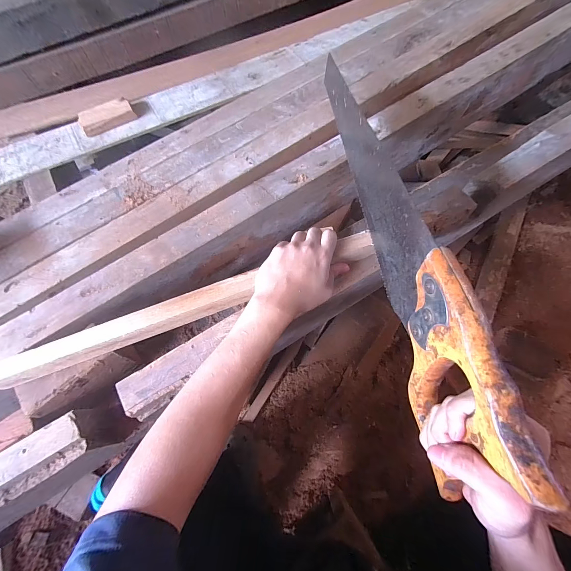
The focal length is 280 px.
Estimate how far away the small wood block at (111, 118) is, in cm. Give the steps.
Edge pixels: (80, 127), (131, 106)
Actual size: about 13.4 cm
Apparent size = sqrt((131 - 80)^2 + (127 - 106)^2) = 55 px
Distance from the camera = focal length * actual size / apparent size = 280 * 13.4 / 55 = 68.2 cm
